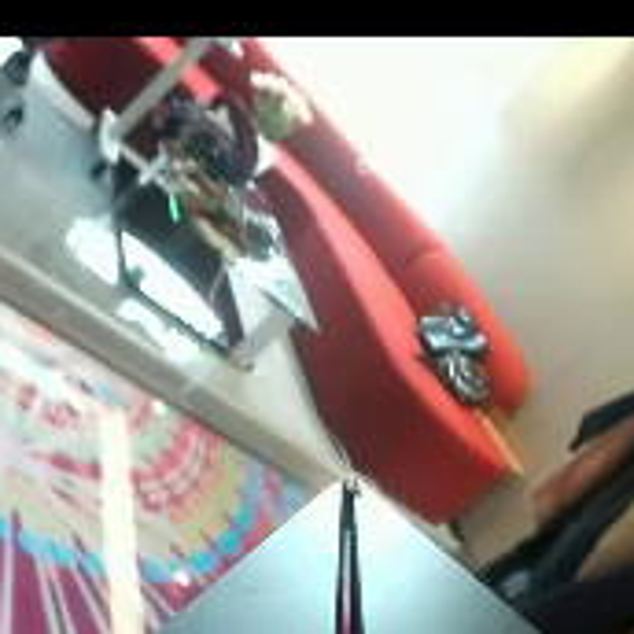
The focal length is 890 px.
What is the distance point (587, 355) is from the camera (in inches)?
137.86

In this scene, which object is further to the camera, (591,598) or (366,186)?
(366,186)

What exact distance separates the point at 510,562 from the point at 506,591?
0.283ft

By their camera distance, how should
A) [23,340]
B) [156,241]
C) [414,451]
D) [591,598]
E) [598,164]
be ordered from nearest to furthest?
1. [23,340]
2. [591,598]
3. [156,241]
4. [414,451]
5. [598,164]

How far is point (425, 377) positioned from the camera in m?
3.23

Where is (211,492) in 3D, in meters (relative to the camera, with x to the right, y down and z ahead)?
(-0.114, 0.191, 0.956)

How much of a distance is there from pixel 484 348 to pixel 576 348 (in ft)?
1.24

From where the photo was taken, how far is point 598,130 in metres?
4.23

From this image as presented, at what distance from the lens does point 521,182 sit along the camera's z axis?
4395mm

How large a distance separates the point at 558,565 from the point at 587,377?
2197 mm

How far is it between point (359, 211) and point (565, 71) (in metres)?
1.36

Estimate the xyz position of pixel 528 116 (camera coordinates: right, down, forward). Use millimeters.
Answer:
(1106, -1048, 4667)

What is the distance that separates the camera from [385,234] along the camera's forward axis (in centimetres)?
420.2

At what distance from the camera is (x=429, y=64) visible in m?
4.96

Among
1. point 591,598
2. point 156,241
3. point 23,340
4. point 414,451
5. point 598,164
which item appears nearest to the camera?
point 23,340

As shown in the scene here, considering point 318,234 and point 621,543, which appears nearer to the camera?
point 621,543

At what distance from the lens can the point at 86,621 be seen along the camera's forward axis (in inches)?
25.85

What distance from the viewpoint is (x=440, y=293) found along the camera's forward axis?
3.86 metres

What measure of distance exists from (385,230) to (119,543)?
354.3cm

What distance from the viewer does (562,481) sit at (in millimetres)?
1470

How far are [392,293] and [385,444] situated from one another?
951mm

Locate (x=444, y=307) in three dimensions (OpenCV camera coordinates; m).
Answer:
(0.543, -0.039, 3.784)

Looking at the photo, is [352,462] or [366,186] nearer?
[352,462]
